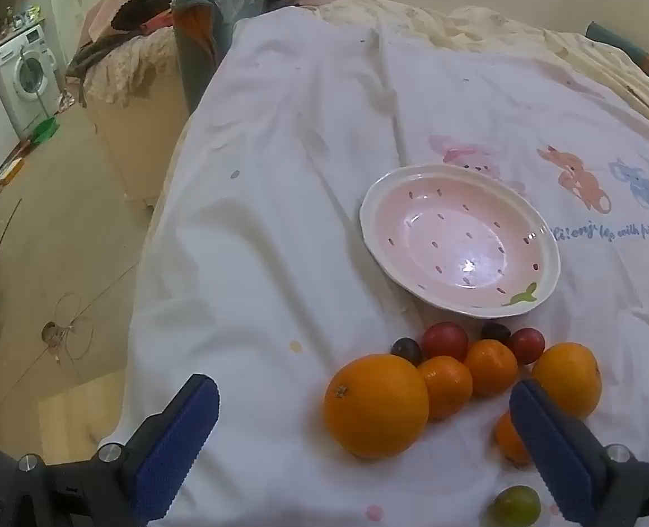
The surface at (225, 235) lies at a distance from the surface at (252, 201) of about 0.038 m.
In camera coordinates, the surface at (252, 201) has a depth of 0.298 m.
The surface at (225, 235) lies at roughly 0.288 m from the camera.
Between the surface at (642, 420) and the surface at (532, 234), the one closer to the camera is the surface at (642, 420).
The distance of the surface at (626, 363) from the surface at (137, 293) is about 0.462 m.
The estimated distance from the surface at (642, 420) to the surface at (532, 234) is 0.220 m.
